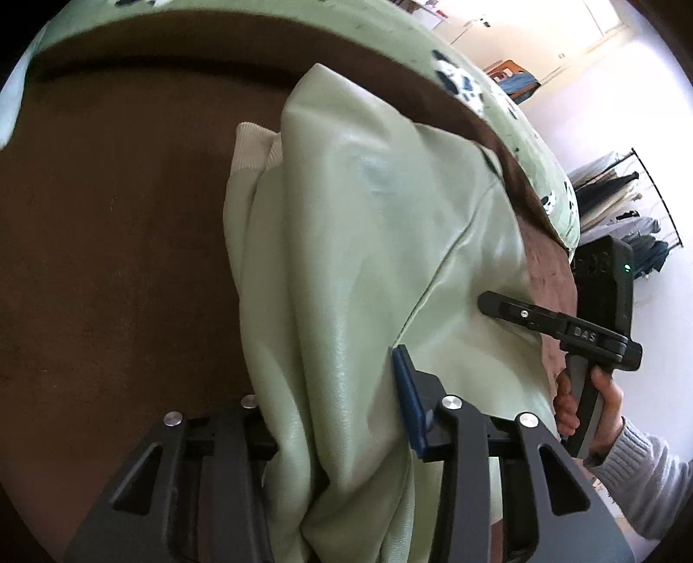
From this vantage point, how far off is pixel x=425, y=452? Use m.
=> Approximately 0.064 meters
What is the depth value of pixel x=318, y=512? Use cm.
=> Approximately 7.1 centimeters
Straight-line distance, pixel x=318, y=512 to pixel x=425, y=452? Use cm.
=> Approximately 4.9 centimeters
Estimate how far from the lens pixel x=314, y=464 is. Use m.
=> Approximately 0.074 meters
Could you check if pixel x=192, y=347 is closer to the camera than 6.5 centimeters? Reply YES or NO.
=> NO
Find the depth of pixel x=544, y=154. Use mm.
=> Approximately 466 millimeters
